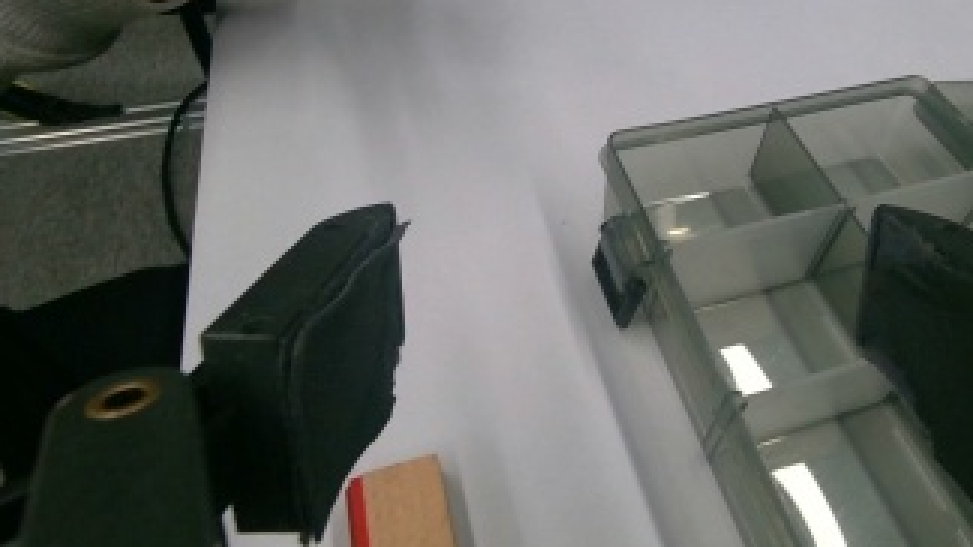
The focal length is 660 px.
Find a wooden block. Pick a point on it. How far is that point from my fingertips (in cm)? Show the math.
Where the fingertips would meet: at (627, 239), depth ≈ 11.2 cm
Wooden block: at (397, 500), depth ≈ 16.7 cm
Forward = object depth - fingertip depth = 16.7 - 11.2 = 5.5 cm
Right of the fingertips ≈ -5.4 cm
Down from the fingertips ≈ 7.0 cm
Straight-line distance = √(forward² + right² + down²) = √(5.5² + (-5.4)² + 7.0²) = 10.4 cm
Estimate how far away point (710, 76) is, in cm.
30.8
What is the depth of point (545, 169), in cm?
26.5
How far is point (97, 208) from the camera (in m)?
1.041
